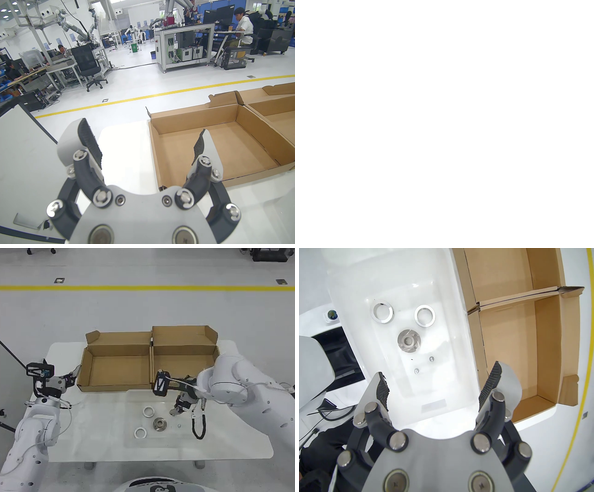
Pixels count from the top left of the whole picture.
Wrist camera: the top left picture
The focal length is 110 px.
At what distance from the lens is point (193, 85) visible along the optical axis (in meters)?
2.146

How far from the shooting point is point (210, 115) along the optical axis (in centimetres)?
38.1

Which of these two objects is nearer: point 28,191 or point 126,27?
point 28,191

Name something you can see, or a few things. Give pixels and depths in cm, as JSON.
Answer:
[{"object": "black office chair", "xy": [88, 65], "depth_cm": 277.7}]

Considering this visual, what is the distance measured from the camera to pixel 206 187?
0.067 meters

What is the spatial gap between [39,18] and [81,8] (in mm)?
1393

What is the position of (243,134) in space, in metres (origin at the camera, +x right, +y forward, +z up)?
(0.325, 0.341, -0.033)

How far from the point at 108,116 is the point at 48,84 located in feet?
9.265

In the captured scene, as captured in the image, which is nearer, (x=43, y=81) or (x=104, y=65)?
(x=43, y=81)

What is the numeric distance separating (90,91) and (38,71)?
1.580 meters

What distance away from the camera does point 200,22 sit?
2.533m

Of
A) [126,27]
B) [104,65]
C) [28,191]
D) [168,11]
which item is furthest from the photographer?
[126,27]

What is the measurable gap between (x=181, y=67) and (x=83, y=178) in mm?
3422

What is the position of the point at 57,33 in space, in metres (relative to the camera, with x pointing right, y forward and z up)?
(-3.128, 3.697, 3.296)

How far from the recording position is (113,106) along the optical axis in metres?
2.056

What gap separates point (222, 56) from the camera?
2496 mm

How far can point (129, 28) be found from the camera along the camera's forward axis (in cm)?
553.9

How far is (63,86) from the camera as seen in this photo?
3465 millimetres
